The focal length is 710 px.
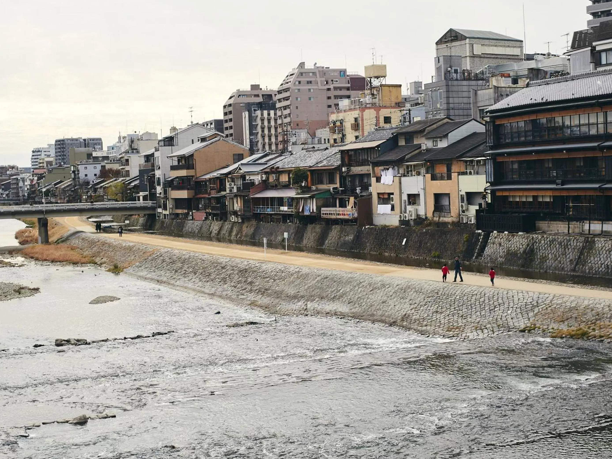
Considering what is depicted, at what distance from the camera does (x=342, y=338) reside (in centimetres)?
2871

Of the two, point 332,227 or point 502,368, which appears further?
point 332,227

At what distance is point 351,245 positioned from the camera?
175 ft

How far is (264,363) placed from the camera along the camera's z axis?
25.5 m

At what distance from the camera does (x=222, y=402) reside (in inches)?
850

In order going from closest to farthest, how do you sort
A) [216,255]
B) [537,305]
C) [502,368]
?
[502,368], [537,305], [216,255]

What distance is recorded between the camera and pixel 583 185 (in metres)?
39.2

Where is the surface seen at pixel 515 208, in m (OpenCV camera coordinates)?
(13.00, -1.33, 44.07)

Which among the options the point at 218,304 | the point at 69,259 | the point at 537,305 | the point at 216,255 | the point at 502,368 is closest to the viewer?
the point at 502,368

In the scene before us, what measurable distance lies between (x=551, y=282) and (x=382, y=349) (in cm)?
1096

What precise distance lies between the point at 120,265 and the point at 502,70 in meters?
43.7

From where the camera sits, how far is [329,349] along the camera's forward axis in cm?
2705

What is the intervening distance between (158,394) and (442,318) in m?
12.5

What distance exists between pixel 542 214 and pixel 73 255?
42.7m

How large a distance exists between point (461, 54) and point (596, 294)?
5542 cm

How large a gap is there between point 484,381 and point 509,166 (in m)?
24.9

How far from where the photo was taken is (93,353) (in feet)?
93.0

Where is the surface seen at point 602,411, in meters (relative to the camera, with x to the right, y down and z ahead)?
(7.99, 4.92, 19.12)

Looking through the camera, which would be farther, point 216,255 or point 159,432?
point 216,255

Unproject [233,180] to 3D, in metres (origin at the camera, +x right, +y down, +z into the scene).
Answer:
(-7.69, -5.18, 75.52)

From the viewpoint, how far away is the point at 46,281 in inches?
1954

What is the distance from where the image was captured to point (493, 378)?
22.3 metres

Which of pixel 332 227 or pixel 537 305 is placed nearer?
pixel 537 305
